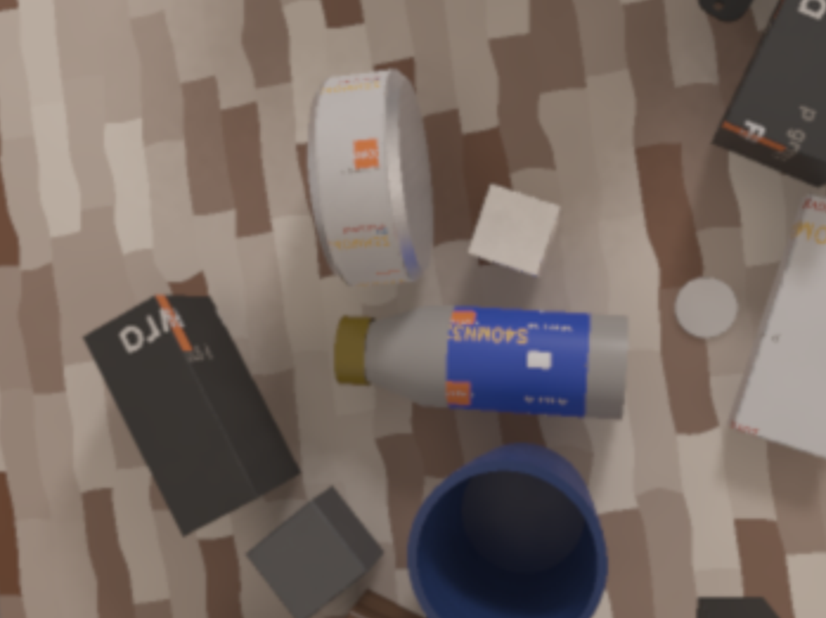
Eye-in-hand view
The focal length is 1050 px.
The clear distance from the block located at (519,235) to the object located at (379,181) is 0.7 inches.
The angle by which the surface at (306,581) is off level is 0 deg.
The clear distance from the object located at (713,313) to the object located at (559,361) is 0.9 inches.
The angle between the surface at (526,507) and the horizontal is 0 deg.
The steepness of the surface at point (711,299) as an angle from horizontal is 0 deg.
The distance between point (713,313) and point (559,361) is 3.1 inches.
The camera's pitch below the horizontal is 80 deg.
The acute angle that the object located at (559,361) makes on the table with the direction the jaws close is 3 deg.
